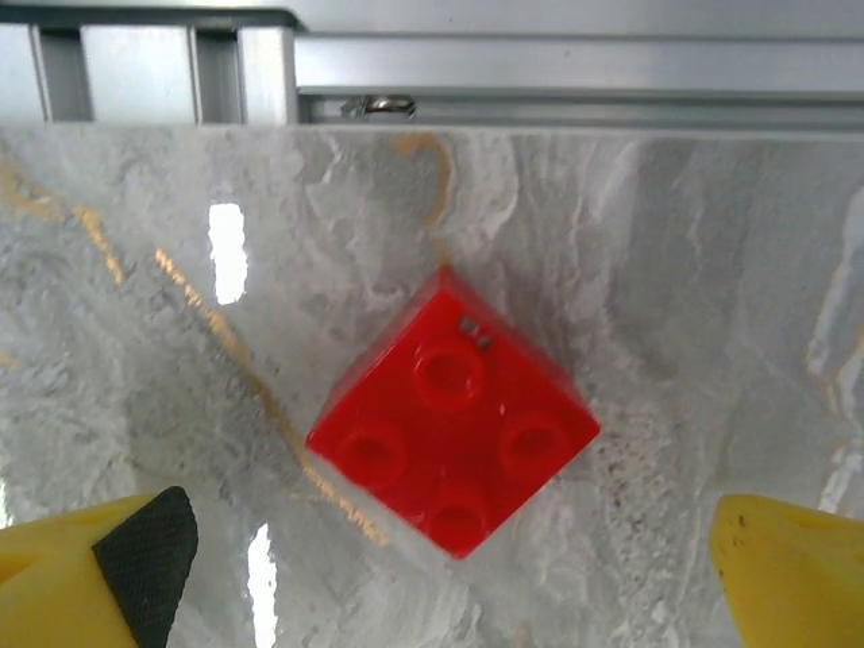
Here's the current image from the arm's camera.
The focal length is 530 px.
Q: To aim at the red lego, where should the TCP go, across and up or down? Tell me briefly.
A: Roughly 0.1 cm right and 2.7 cm up.
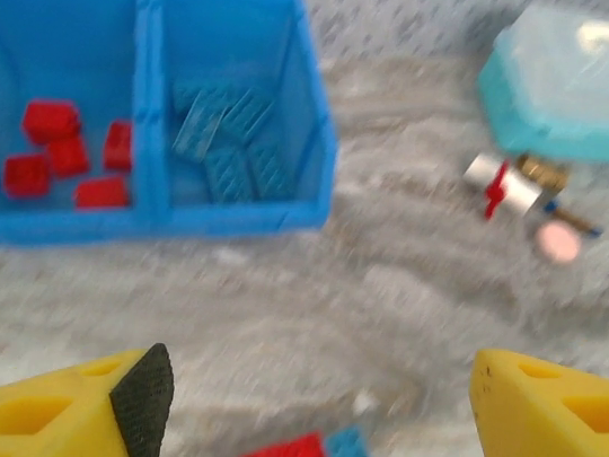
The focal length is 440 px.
Q: To aim at the blue brick seen at (346, 449), where should the TCP go, across and up or down? Tell me briefly.
A: Roughly 2.5 cm right and 24.9 cm down.
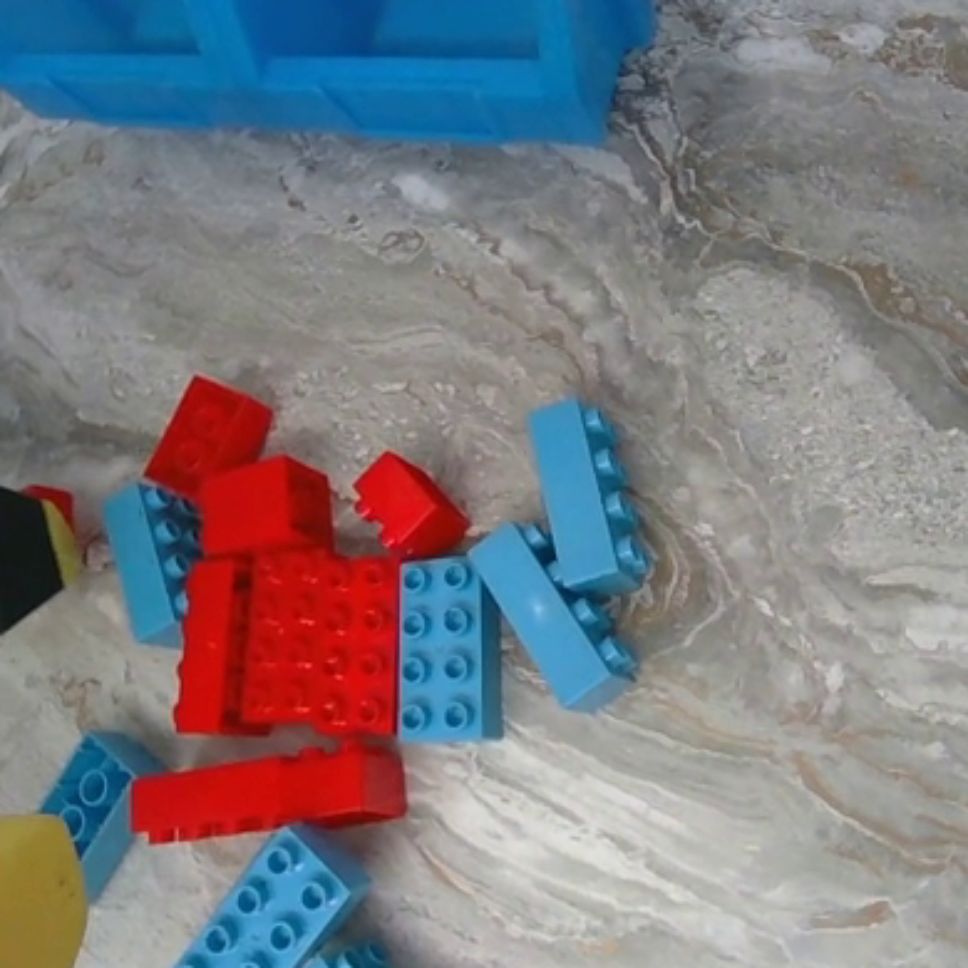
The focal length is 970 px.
Q: To aim at the light blue lego seen at (301, 887), where should the TCP go, across and up or down? Tell me briefly.
A: Roughly 7.7 cm left and 17.3 cm down.
